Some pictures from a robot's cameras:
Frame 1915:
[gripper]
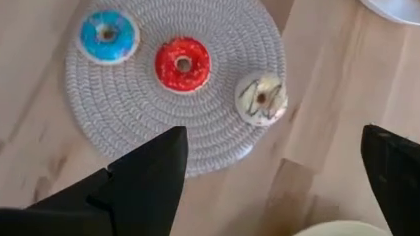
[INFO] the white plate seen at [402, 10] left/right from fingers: right 0.156 metres
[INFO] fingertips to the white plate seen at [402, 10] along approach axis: 0.261 metres
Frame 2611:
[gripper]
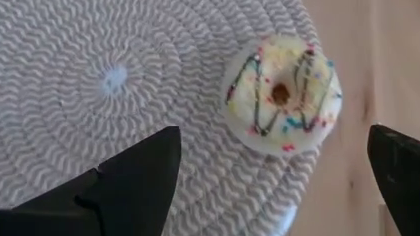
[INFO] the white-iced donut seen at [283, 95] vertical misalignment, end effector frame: up 0.007 metres
